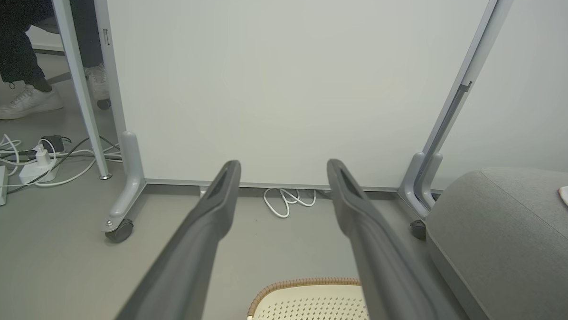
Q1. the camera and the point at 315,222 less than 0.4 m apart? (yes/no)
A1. No

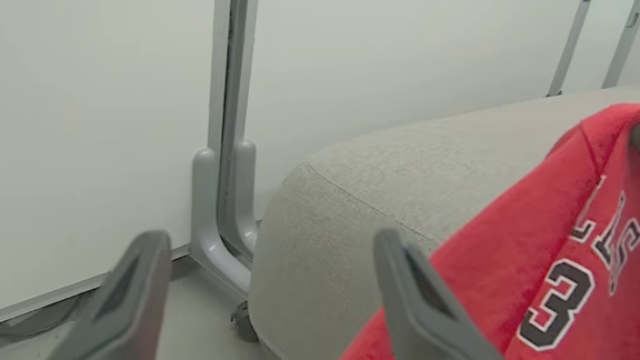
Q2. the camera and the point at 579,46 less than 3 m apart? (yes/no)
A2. Yes

